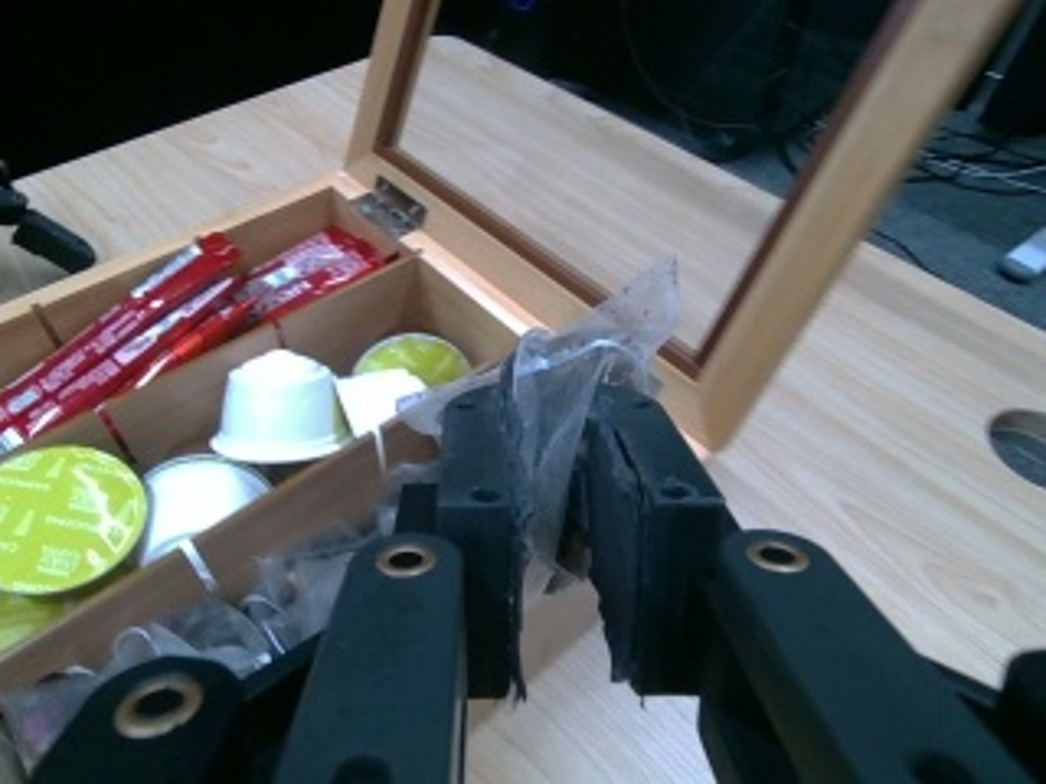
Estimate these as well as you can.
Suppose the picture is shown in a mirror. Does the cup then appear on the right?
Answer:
Yes.
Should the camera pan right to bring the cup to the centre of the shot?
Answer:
No.
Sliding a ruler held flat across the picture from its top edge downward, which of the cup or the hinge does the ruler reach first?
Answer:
The hinge.
